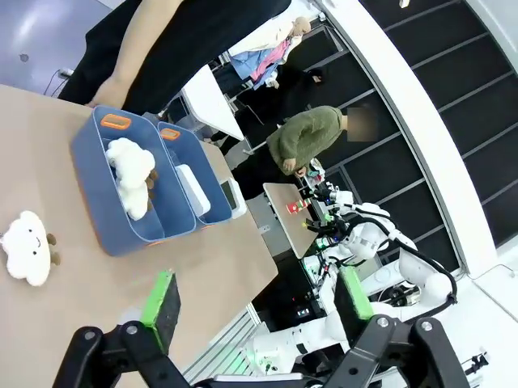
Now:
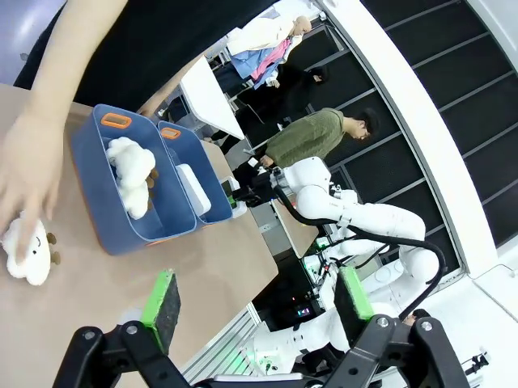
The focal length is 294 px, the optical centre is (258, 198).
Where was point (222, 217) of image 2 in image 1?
[221, 218]
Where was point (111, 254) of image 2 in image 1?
[111, 254]
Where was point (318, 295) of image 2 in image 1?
[318, 295]
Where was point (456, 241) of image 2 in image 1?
[456, 242]
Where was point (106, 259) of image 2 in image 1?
[106, 259]
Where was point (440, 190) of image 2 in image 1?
[440, 191]
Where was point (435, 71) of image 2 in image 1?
[434, 71]
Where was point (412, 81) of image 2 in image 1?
[411, 81]
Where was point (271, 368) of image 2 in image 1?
[271, 368]
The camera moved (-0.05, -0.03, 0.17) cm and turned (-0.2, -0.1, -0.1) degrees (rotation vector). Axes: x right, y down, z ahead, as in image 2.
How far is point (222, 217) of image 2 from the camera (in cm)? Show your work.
In image 1: (221, 218)
Lens distortion: small
With the camera's turn undone = (221, 218) rotated by (0.2, 0.1, 0.1) degrees = (221, 217)
Shift in x = 221 - 222 = -1 px, too small to triangulate
Estimated depth ≈ 80.1 cm
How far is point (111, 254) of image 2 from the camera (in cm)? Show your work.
In image 1: (111, 254)
Lens distortion: too large to triangulate
Estimated depth ≈ 46.9 cm
